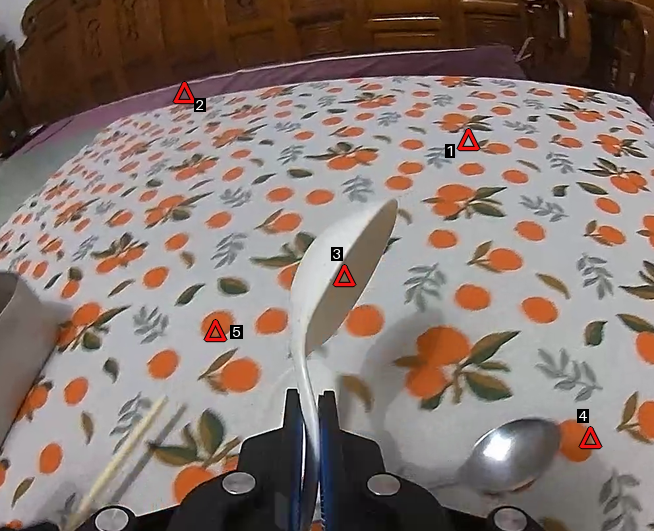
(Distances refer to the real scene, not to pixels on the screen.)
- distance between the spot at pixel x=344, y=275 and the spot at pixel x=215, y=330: 5.1 inches
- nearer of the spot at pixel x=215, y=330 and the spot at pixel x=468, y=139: The spot at pixel x=215, y=330
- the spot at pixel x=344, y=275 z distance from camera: 5.1 inches
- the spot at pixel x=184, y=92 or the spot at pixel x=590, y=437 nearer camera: The spot at pixel x=590, y=437
